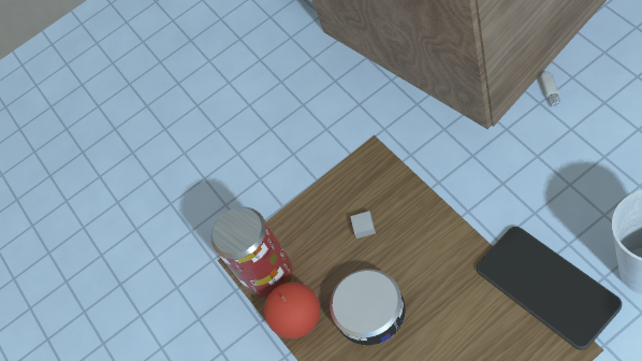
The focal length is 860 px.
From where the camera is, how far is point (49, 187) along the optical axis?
1235mm

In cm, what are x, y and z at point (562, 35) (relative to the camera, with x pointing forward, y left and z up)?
(111.5, -31.5, 18.9)

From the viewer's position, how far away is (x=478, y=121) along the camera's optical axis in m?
1.109

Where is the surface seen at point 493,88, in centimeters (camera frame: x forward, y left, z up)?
(104.5, -21.1, 11.2)

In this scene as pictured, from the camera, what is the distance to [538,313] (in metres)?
0.958

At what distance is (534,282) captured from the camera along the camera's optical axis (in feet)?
3.207

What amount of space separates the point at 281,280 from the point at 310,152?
0.656 ft

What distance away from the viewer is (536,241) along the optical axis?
1002 millimetres

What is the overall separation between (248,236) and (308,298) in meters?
0.102

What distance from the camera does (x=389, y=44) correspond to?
1.126 metres

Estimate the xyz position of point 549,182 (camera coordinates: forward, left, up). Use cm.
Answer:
(104.7, -28.1, -0.2)

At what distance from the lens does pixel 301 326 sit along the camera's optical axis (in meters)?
0.982

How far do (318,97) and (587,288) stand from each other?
456 millimetres

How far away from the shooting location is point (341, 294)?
39.32 inches

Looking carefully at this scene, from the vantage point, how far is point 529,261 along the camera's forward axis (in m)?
0.991
